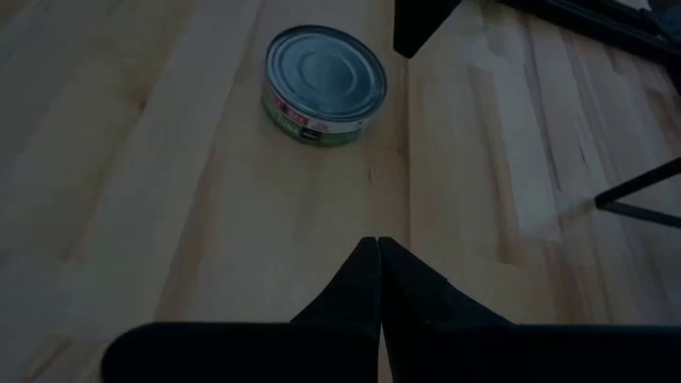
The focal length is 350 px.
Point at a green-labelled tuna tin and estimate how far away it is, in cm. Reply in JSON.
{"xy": [325, 79], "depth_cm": 24.0}
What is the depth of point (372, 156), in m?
0.26
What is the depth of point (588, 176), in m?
0.32
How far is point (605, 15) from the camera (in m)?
0.47
